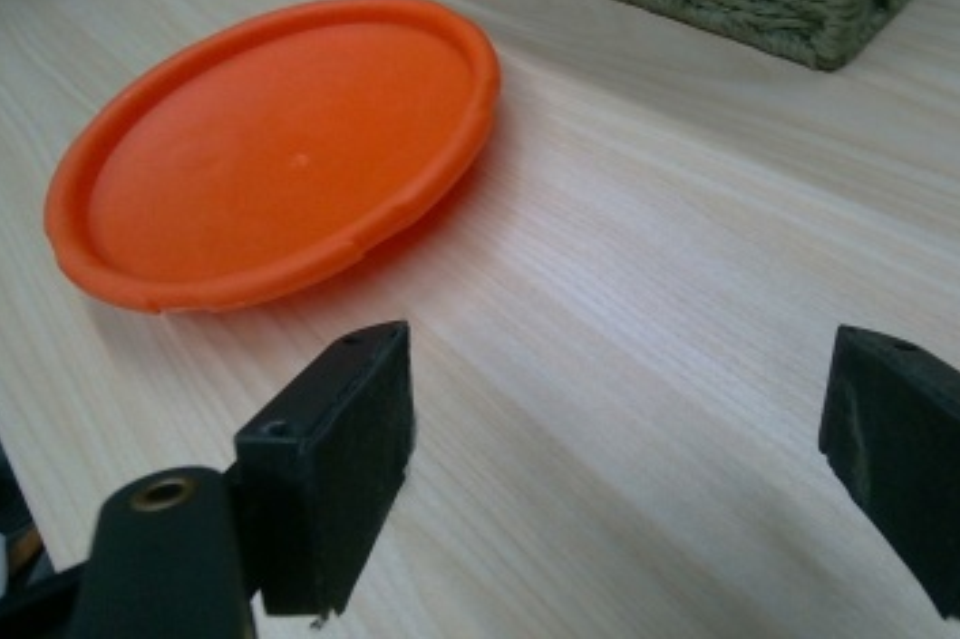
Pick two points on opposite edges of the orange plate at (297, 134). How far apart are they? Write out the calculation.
True span ≈ 15.0 cm
Edge pixels: (54, 242), (495, 65)
Span in the image = √((495 − 54)² + (242 − 65)²) = 475 px
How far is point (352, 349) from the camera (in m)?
0.09
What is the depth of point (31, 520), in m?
0.17
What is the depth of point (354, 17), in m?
0.23
